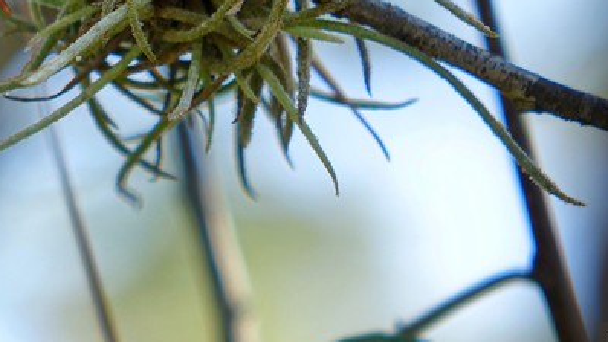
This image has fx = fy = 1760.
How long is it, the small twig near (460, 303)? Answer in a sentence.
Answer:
Measured along its longest side, the small twig near (460, 303) is about 2.7 cm.
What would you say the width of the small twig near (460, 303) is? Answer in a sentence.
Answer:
In reality, the small twig near (460, 303) is 0.2 cm wide.
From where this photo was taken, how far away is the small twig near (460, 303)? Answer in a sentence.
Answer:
From the viewpoint of this photo, the small twig near (460, 303) is 33.1 cm away.
